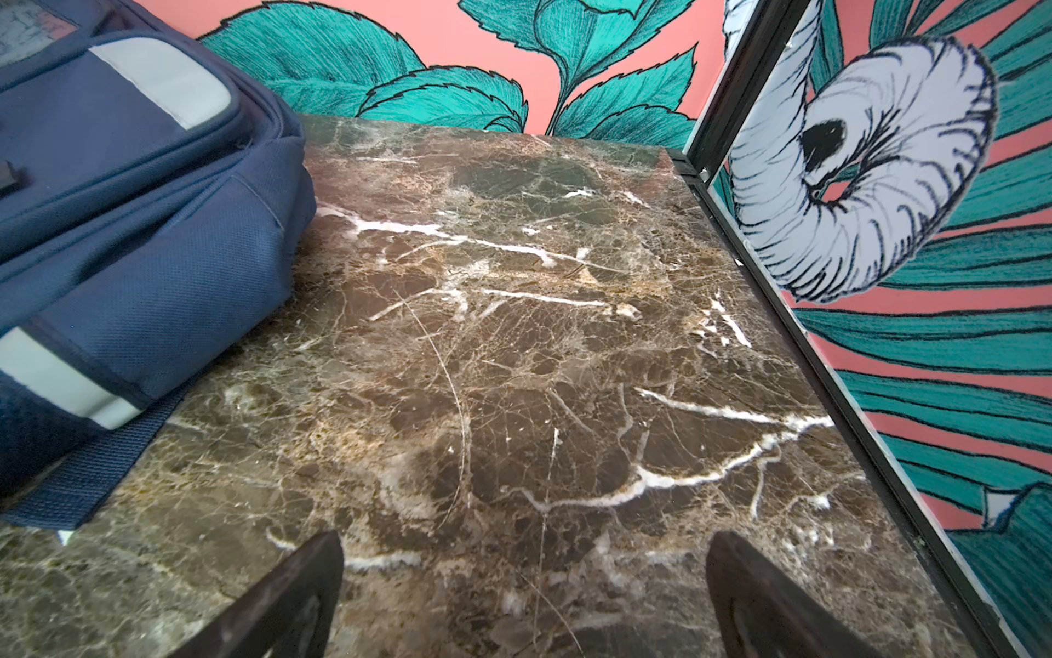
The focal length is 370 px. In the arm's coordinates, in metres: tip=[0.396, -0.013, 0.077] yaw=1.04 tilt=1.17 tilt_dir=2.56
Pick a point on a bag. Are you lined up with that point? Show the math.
Bag: at (159, 204)
Going straight down, the gripper lands at: (496, 593)
Error right in the picture ≈ -0.158 m
Error up in the picture ≈ 0.125 m
Picture right, in the arm's axes = (cos(yaw), sin(yaw)) = (cos(1.04), sin(1.04)) = (0.506, 0.862)
Picture up, in the arm's axes = (-sin(yaw), cos(yaw)) = (-0.862, 0.506)
Move = error right * picture right + error up * picture up = -0.158 * (0.506, 0.862) + 0.125 * (-0.862, 0.506) = (-0.188, -0.073) m
Target = tip + move = (0.396, -0.013) + (-0.188, -0.073) = (0.208, -0.086) m
Distance to move = sqrt((-0.188)^2 + (-0.073)^2) = 0.202 m
Lined up (within 0.02 m)? 0.202 >= 0.02, so no
